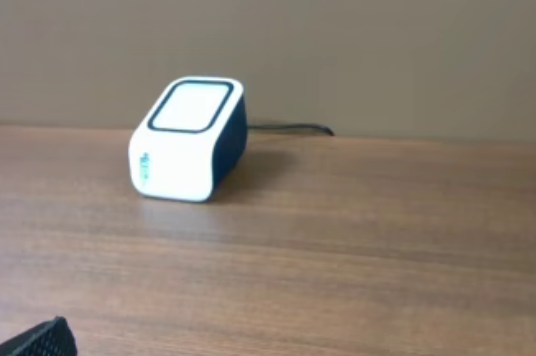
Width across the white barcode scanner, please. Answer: 11.2 cm.
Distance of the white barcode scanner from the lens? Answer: 50.1 cm.
